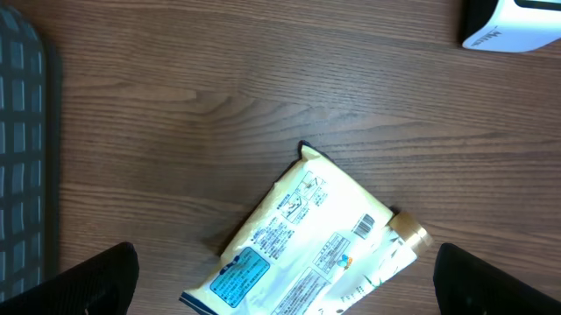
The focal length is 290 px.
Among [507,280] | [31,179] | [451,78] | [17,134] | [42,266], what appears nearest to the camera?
[507,280]

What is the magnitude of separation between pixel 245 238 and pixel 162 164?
5.07 inches

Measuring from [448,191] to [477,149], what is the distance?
6.2 cm

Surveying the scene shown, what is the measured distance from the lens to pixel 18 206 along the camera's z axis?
25.1cm

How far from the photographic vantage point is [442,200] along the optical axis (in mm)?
351

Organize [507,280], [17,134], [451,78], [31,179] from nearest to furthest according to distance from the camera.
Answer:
[507,280]
[17,134]
[31,179]
[451,78]

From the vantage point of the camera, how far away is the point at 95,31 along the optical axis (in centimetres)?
31.4

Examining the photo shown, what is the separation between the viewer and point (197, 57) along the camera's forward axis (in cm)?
32.2

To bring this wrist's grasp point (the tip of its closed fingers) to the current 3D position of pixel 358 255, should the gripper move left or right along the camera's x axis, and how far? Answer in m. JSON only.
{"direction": "right", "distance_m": 0.084}

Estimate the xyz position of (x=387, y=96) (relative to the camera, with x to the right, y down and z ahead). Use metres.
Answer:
(0.125, -0.073, 0.336)

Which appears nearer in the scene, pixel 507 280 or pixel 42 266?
pixel 507 280

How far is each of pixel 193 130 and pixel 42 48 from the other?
16.1cm

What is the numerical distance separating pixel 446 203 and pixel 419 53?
0.186 m

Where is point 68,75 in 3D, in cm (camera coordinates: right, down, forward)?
(-23.9, -9.3, 31.7)

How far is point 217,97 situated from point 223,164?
0.077 meters

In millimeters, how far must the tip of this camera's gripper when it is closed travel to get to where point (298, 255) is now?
225

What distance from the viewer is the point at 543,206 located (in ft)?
1.175

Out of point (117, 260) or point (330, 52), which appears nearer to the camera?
point (117, 260)

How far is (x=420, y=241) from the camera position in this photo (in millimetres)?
306

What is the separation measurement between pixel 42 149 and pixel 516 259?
56.4cm

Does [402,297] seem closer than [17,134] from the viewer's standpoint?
No

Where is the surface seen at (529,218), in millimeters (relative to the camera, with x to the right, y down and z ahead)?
(315, 77, 359)

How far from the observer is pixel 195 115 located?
32.7 cm

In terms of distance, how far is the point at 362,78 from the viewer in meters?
0.333

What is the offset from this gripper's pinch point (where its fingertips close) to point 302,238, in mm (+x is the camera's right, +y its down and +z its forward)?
(24, 55, 218)

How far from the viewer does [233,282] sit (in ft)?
0.968

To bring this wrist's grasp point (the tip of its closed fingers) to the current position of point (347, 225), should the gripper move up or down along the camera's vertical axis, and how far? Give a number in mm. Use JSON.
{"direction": "down", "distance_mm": 40}
